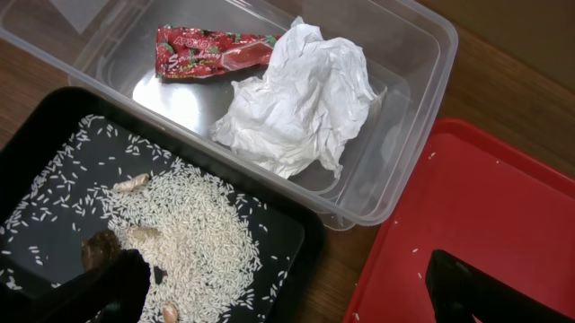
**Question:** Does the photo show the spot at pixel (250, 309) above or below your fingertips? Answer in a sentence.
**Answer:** In the photo, the spot at pixel (250, 309) is below the fingertips.

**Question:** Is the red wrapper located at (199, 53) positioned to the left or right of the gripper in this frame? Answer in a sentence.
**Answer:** The red wrapper located at (199, 53) lies to the gripper's left.

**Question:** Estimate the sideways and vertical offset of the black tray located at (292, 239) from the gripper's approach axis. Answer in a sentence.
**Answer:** To center the black tray located at (292, 239) on the tool axis, the gripper moves 0.5 centimetres right and 12.2 centimetres down.

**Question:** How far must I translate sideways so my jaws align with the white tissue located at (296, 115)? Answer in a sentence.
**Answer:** Taken left-right from the claw, the white tissue located at (296, 115) is located 0.9 centimetres right.

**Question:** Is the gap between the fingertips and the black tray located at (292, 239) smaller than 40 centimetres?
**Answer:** Yes.

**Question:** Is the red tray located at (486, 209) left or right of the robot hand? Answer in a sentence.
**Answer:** Aligning the TCP with the red tray located at (486, 209) requires a shift to the right.

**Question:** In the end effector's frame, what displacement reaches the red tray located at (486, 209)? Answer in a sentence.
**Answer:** The TCP reaches the red tray located at (486, 209) after a tool-frame translation of 22.0 centimetres right, 11.5 centimetres down and 19.4 centimetres forward.

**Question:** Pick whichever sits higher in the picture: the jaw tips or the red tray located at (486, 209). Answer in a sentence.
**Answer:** In the picture, the red tray located at (486, 209) appears higher than the jaw tips.

